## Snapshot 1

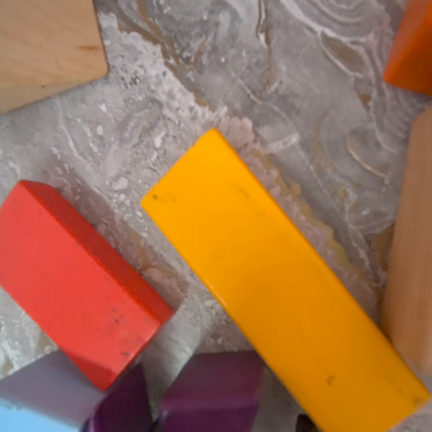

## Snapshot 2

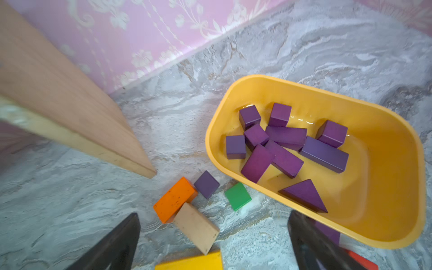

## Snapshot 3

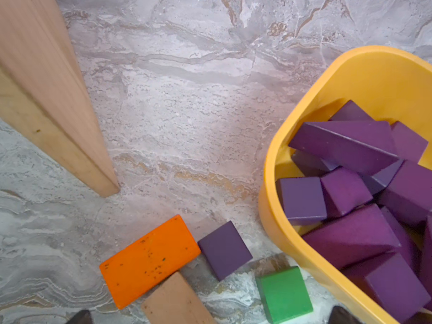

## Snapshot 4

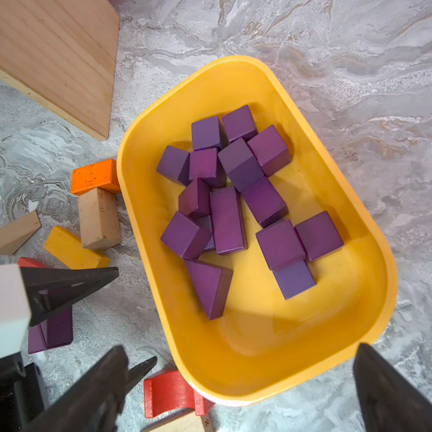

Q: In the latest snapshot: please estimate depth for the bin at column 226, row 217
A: 25.0 cm
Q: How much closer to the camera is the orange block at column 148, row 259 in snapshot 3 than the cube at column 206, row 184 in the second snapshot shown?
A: 8.4 cm
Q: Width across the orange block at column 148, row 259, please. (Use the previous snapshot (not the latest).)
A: 2.9 cm
